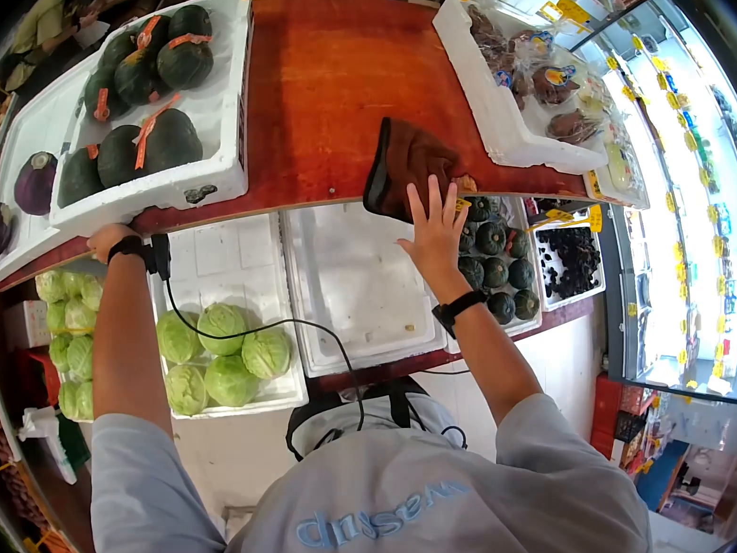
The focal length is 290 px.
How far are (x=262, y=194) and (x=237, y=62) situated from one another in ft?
0.757

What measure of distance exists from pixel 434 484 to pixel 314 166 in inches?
18.10

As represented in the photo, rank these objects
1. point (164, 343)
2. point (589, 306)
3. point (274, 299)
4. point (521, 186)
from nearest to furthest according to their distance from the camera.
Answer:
1. point (521, 186)
2. point (164, 343)
3. point (274, 299)
4. point (589, 306)

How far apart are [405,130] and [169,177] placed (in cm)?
36.1

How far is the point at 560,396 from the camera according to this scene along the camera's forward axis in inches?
68.44

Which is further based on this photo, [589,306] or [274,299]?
[589,306]

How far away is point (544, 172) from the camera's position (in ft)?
1.807

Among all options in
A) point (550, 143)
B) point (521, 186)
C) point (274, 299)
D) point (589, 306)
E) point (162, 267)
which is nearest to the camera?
point (162, 267)

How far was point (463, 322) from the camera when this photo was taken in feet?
1.391

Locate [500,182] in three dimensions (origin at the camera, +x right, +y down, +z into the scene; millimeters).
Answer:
(263, -191, 520)

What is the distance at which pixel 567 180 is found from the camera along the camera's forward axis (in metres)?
0.578

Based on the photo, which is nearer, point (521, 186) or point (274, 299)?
point (521, 186)

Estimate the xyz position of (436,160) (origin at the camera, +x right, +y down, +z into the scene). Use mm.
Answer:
(113, -196, 453)

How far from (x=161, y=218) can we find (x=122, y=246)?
86mm

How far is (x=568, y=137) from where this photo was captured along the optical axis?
19.35 inches

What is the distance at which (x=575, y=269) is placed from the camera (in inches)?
41.96

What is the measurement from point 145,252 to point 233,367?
16.86 inches

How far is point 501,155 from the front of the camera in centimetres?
47.7

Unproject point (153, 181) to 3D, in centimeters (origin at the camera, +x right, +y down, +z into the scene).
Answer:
(-26.9, -12.3, 27.7)

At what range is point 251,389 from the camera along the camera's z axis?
68.6cm

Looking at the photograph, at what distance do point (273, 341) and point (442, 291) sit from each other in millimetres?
443

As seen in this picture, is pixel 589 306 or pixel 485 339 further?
pixel 589 306

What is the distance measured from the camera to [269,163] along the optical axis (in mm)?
414
